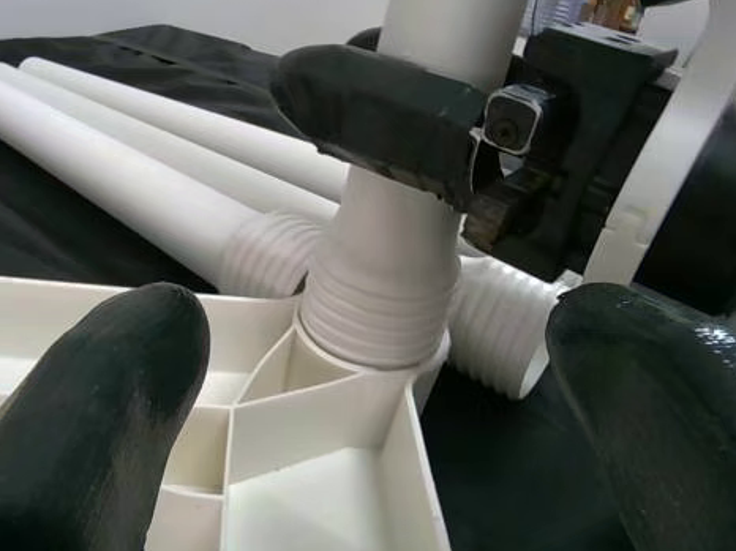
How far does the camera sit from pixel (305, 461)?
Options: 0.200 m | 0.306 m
0.200 m

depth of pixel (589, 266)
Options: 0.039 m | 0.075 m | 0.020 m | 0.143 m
0.143 m

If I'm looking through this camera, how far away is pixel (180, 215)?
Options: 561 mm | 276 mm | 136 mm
276 mm

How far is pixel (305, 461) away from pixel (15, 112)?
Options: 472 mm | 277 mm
277 mm

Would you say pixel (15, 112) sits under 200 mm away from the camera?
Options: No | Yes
No

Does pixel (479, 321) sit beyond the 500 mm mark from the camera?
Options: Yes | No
No

